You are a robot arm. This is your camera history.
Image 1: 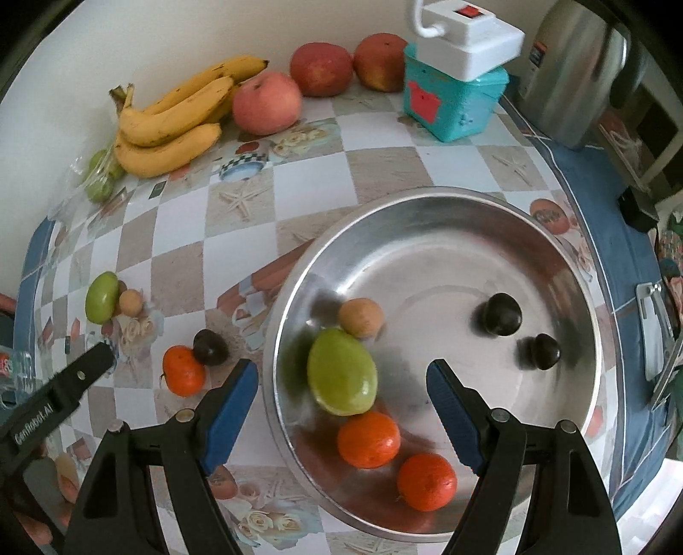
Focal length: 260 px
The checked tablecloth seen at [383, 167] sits 20 cm from the camera.
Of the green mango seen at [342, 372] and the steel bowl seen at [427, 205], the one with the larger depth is the steel bowl.
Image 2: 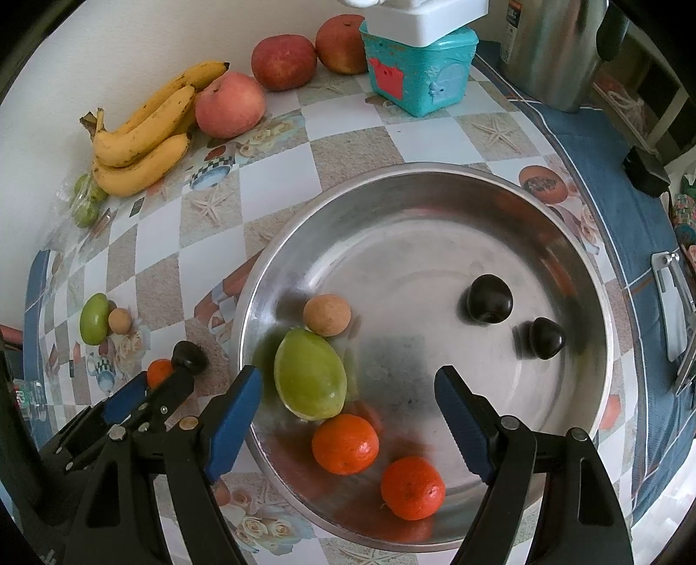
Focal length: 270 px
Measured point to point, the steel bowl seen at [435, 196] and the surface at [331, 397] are 13 cm apart.
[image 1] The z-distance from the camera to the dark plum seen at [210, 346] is 16 cm.
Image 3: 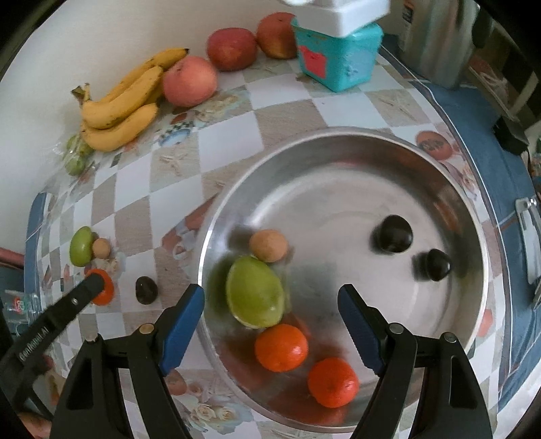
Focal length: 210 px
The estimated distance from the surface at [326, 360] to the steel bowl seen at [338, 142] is 16 cm.
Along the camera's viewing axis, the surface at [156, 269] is 18 cm out.
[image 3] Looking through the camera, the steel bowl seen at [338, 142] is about 14 cm away.
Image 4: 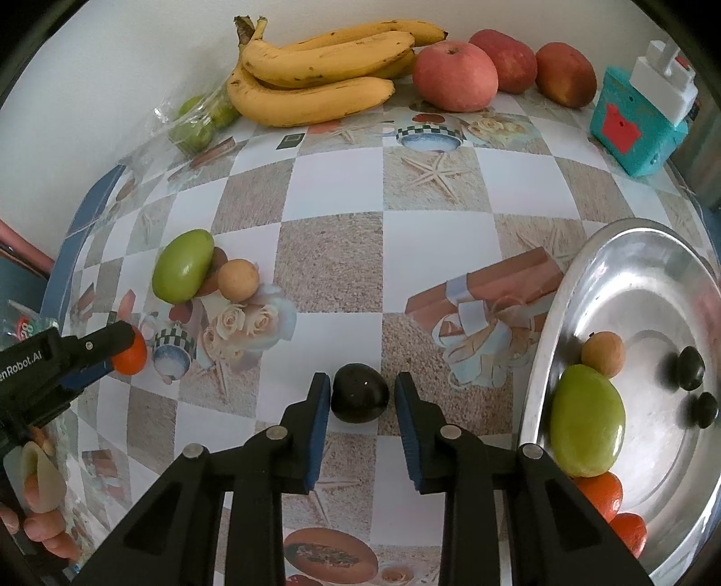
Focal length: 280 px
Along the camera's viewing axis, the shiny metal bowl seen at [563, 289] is 9 cm out.
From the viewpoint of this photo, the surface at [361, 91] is 17 cm away.
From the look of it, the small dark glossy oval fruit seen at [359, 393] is 11 cm from the camera.
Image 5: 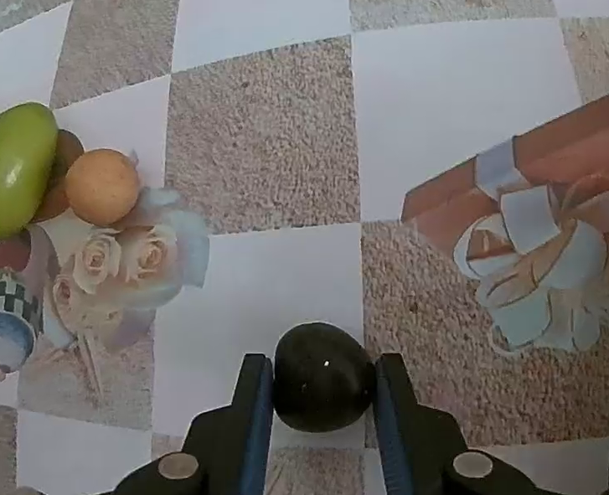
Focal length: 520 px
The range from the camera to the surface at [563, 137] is 13 cm.
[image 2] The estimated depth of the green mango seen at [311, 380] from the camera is 13 cm.
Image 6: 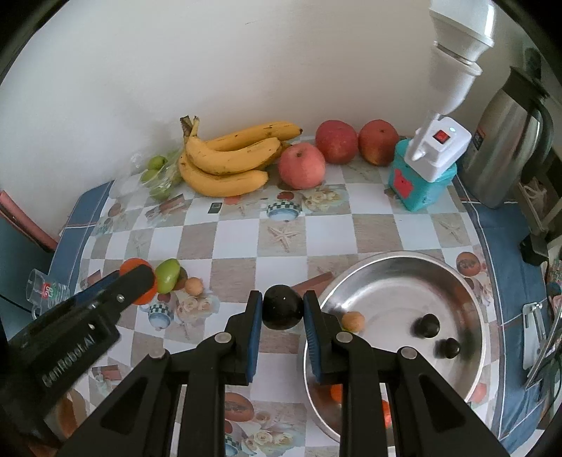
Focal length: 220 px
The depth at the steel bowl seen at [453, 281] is 20 cm.
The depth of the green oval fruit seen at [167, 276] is 26 cm.
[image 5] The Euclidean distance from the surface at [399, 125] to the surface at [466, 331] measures 6 cm.
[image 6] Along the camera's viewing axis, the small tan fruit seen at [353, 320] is 21 cm out.
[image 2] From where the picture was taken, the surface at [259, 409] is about 13 cm away.
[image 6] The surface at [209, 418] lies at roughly 4 cm from the camera.
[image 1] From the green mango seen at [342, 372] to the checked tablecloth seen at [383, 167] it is 17 cm.
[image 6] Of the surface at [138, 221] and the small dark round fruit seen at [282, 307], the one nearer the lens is the small dark round fruit seen at [282, 307].
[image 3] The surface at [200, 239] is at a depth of 14 cm.
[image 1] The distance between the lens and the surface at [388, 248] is 17 cm.
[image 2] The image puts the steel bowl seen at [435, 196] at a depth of 15 cm.
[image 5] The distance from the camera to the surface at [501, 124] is 13 cm.
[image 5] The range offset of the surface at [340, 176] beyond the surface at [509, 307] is 2 cm.
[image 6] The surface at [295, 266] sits 27 cm from the camera.
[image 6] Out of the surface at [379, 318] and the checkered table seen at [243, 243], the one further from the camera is the checkered table seen at [243, 243].
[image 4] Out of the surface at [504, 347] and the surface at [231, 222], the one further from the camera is the surface at [231, 222].
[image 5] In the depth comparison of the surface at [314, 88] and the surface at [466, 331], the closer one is the surface at [466, 331].
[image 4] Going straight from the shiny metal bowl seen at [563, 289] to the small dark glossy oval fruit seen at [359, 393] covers 10 cm.
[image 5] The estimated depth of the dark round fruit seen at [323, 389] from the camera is 11 cm.
